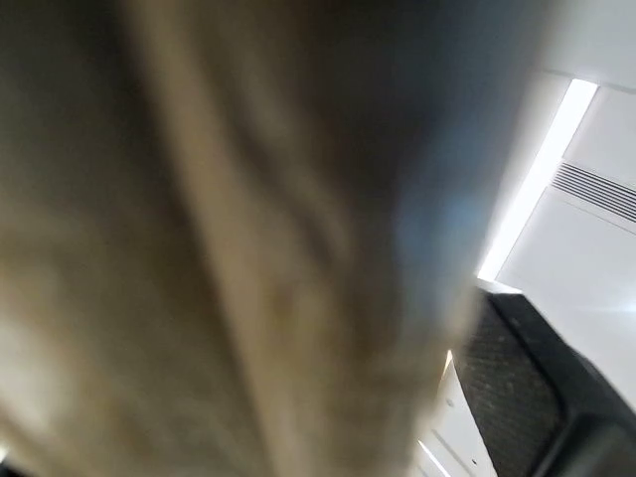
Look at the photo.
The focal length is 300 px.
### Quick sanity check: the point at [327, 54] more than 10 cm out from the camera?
No.

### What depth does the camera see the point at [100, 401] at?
5.4 cm.

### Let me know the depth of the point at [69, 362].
5.1 cm.

